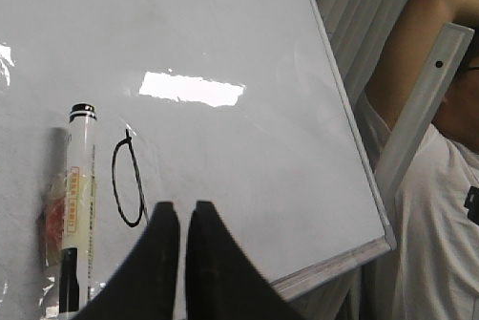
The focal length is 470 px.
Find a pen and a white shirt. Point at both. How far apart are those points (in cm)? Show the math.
Pen: at (76, 196), depth: about 23.6 cm
White shirt: at (443, 178), depth: about 80.9 cm
Difference across the image: about 49.9 cm
Depth difference = 80.9 - 23.6 = 57.3 cm
Straight-line distance = sqrt(difference across the image^2 + depth difference^2) = sqrt(49.9^2 + 57.3^2) = 76.0 cm
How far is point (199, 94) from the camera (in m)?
0.394
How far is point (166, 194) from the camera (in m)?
0.313
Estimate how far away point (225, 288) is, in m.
0.076
